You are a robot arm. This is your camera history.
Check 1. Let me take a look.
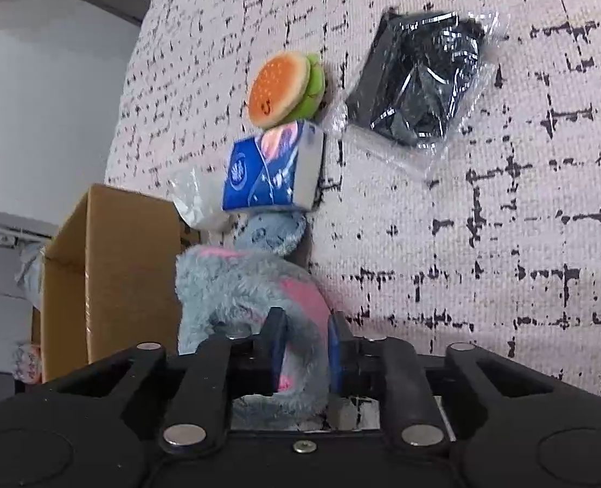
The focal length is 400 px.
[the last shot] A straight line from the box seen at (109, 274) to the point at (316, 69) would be 18.6 cm long.
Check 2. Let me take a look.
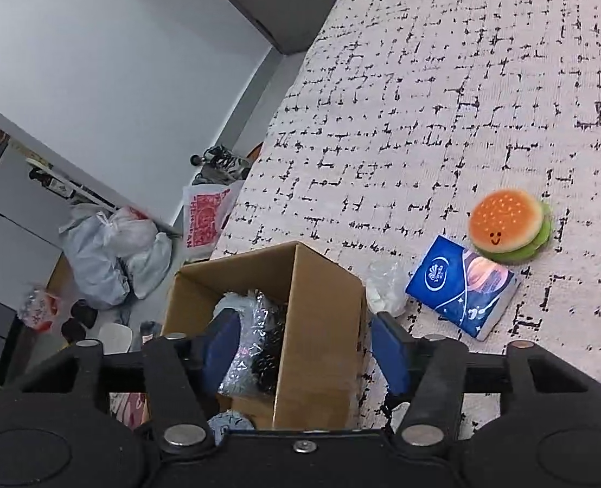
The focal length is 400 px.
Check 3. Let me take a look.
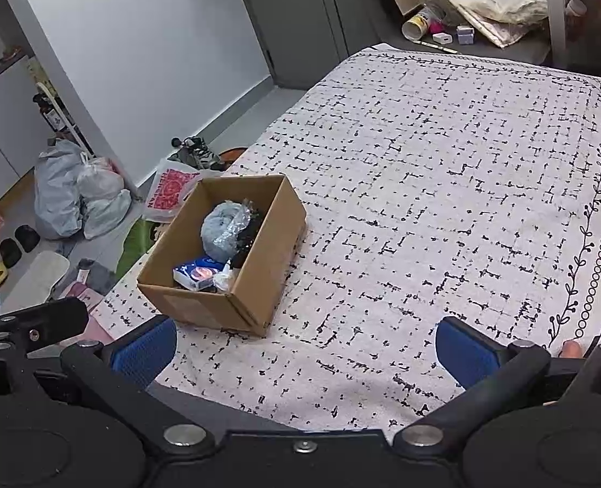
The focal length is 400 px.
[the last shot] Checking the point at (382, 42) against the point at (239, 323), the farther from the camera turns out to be the point at (382, 42).
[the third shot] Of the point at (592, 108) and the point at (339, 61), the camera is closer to the point at (592, 108).
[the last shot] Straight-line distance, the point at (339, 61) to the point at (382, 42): 70.6 cm.
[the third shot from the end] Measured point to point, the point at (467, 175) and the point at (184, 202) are 19.0 cm apart.
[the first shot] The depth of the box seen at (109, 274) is 24.6 cm.
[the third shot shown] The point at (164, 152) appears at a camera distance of 164.9 cm.
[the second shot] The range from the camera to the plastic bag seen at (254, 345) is 30.1 cm.
